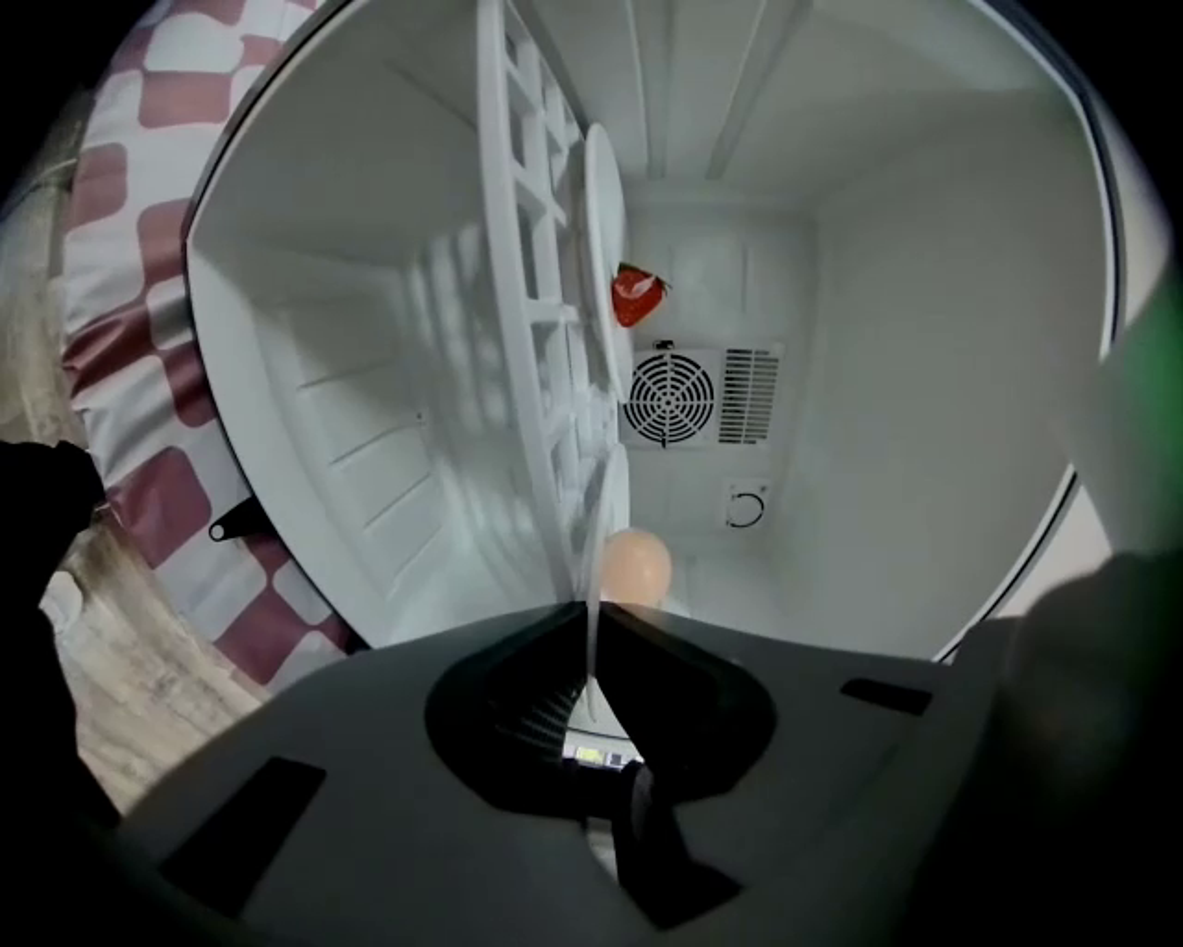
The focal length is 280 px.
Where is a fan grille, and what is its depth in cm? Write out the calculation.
Location: (671, 400)
Opposite edges: (660, 442), (683, 356)
Span in pixels = sqrt((683 - 660)^2 + (442 - 356)^2) = 89 px
Physical span ≈ 7.8 cm
Depth = focal length * physical span / span in pixels = 280 * 7.8 / 89 = 24.5 cm
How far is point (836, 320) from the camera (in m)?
0.157
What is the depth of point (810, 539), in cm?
20.8
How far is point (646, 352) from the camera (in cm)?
21.8
